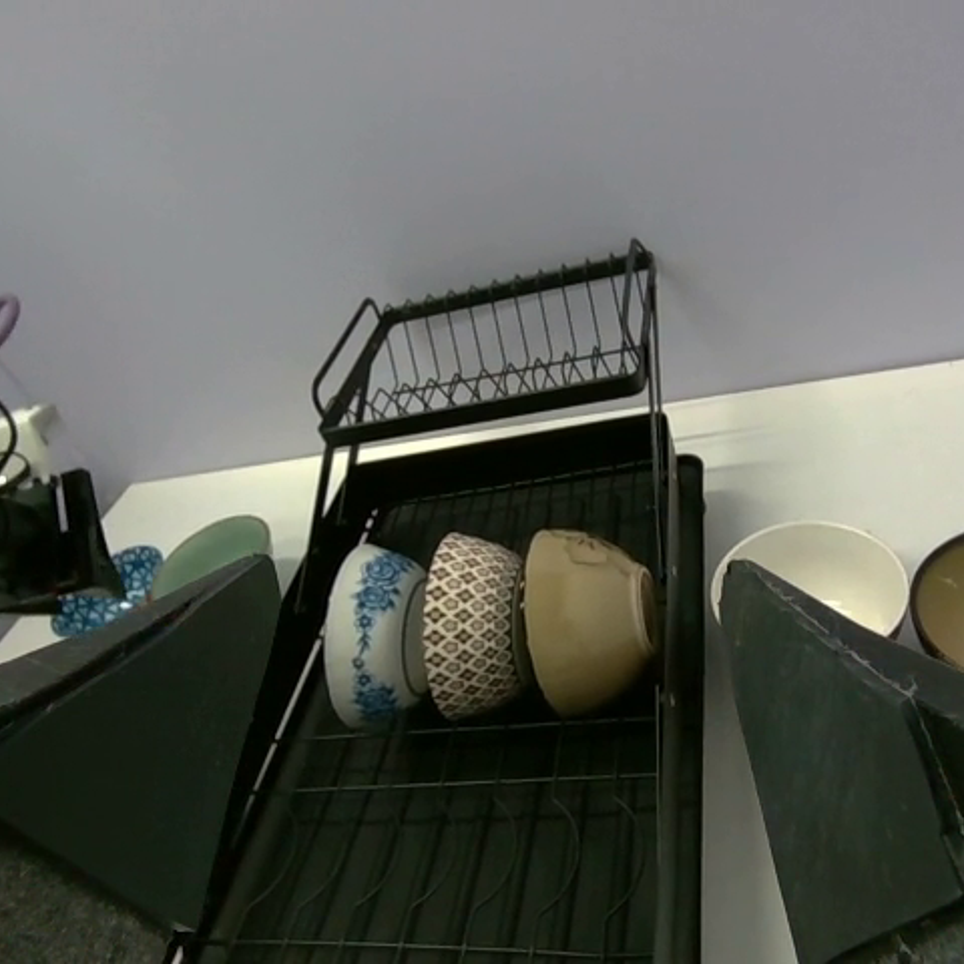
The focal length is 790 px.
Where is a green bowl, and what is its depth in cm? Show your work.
Pixel: (235, 537)
Edge pixels: (159, 570), (267, 527)
Span in pixels = sqrt((267 - 159)^2 + (570 - 527)^2) = 116 px
Physical span: about 11.6 cm
Distance = focal length * physical span / span in pixels = 790 * 11.6 / 116 = 79.0 cm
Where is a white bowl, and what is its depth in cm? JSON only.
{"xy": [842, 567], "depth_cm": 51.5}
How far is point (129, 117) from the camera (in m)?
0.705
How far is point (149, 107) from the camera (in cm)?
69.4
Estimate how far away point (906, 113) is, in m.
0.578
